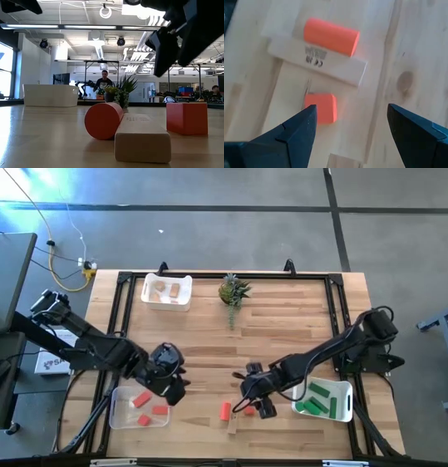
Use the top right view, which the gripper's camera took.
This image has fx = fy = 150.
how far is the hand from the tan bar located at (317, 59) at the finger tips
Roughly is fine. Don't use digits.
ten centimetres
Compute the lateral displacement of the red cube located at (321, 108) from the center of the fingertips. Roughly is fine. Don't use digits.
three centimetres to the left
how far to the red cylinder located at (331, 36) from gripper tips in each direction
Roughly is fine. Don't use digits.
two centimetres to the left, five centimetres up, nine centimetres forward
